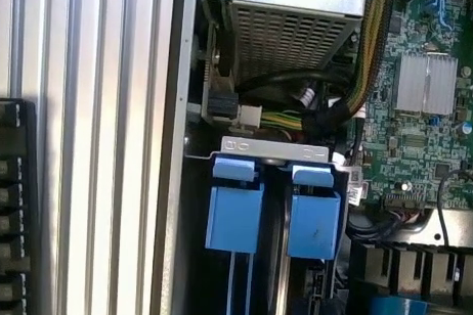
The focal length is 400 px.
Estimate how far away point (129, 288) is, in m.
0.33
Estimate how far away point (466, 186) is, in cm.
31.9
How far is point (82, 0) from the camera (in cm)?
30.7
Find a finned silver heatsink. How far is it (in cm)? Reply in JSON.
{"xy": [425, 76], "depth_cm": 30.1}
